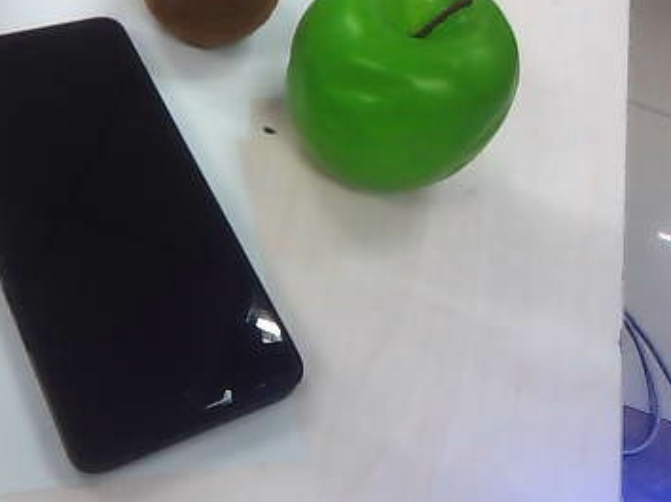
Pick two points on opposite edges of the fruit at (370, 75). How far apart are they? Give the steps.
True size ≈ 7.7 cm
Opposite edges: (289, 75), (516, 75)
Size in pixels = 516 − 289 = 227 px
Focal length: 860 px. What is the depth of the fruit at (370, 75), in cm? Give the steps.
Depth = focal length × true size / size in pixels = 860 × 7.7 / 227 = 29.2 cm
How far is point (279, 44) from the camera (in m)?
0.369
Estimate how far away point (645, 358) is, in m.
1.291
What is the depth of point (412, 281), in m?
0.319
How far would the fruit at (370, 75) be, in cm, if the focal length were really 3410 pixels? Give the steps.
Depth = focal length × true size / size in pixels = 3410 × 7.7 / 227 = 115.7 cm
